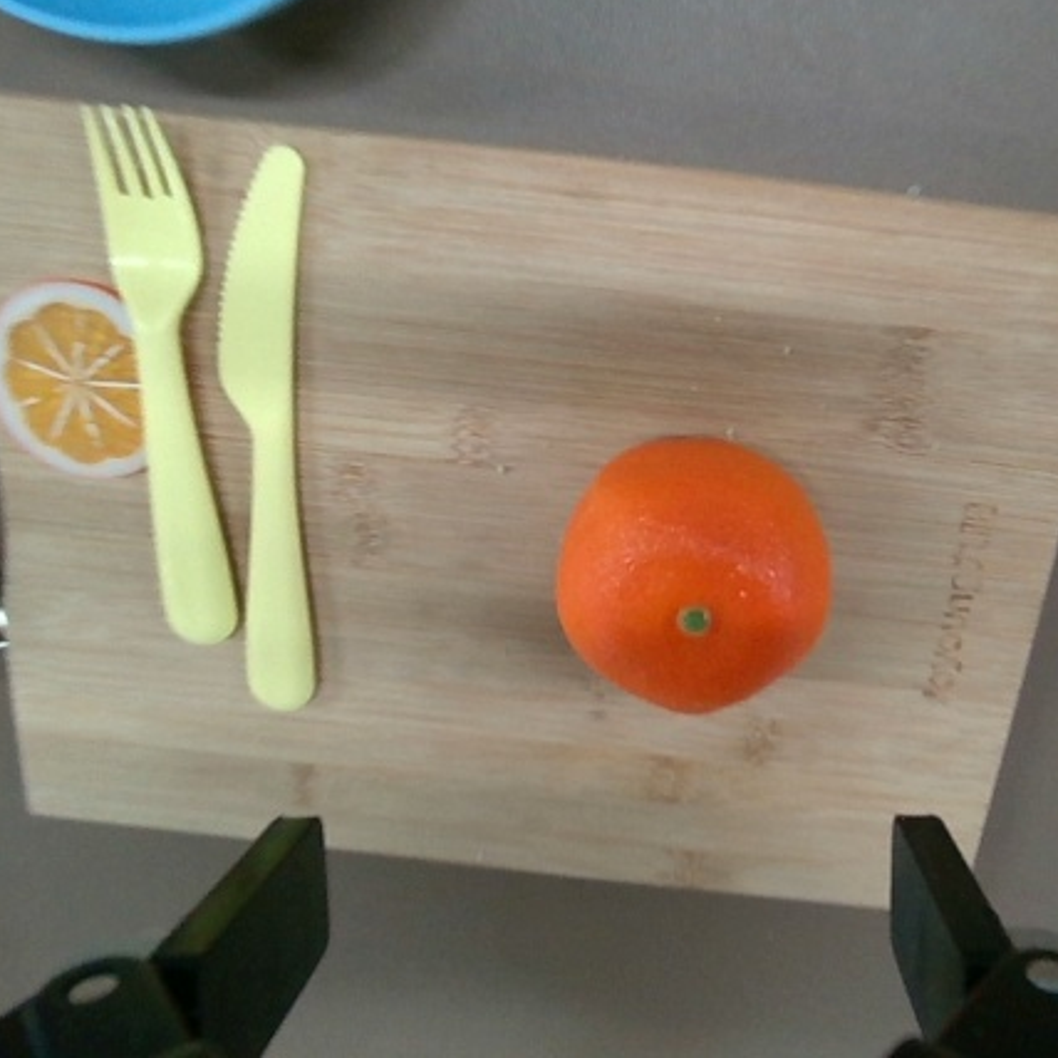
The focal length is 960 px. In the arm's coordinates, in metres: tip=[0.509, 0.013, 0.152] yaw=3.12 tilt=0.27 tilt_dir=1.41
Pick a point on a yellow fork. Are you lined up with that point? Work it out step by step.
Yellow fork: pixel (159, 390)
Spot straight below the gripper: (641, 612)
Offset right in the image ≈ -0.141 m
Offset up in the image ≈ 0.045 m
Image right, in the arm's axes = (cos(yaw), sin(yaw)) = (cos(3.12), sin(3.12)) = (-1.000, 0.022)
Image up, in the arm's axes = (-sin(yaw), cos(yaw)) = (-0.022, -1.000)
Move = offset right · image right + offset up · image up = -0.141 · (-1.000, 0.022) + 0.045 · (-0.022, -1.000) = (0.140, -0.048) m
Goal = tip + move = (0.509, 0.013) + (0.140, -0.048) = (0.649, -0.035) m
Distance to move = √(0.140² + (-0.048)²) = 0.148 m
Lined up (within 0.02 m)? 0.148 ≥ 0.02, so no
